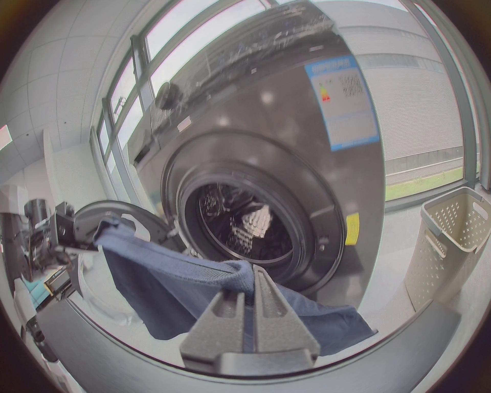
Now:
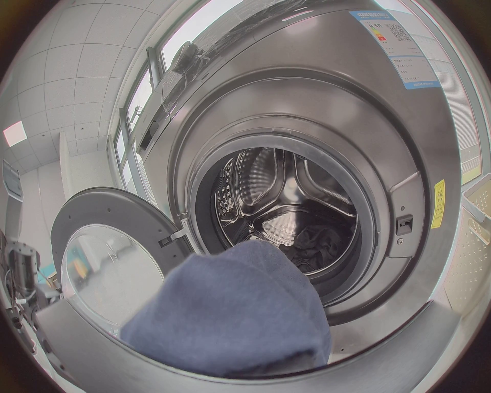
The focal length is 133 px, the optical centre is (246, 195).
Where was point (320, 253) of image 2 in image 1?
[281, 245]
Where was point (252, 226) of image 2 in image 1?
[232, 219]
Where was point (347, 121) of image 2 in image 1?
[281, 173]
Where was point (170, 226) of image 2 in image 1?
[166, 227]
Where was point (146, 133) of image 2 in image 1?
[139, 152]
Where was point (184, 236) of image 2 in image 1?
[177, 234]
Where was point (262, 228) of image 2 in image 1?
[242, 220]
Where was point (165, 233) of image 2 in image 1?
[162, 233]
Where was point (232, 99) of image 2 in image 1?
[205, 145]
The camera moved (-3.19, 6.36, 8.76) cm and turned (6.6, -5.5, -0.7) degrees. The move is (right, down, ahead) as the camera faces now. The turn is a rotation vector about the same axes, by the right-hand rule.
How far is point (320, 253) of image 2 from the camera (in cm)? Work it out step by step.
Match in image 1: (281, 245)
Lens distortion: too large to triangulate
Estimated depth: about 27.6 cm
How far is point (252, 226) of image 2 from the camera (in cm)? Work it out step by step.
Match in image 1: (232, 219)
Lens distortion: small
With the camera's turn undone = (232, 219) rotated by (-6.6, 5.5, 0.7) degrees = (244, 235)
Disparity in y = 235 - 226 = 9 px, too small to triangulate
Estimated depth: about 56.9 cm
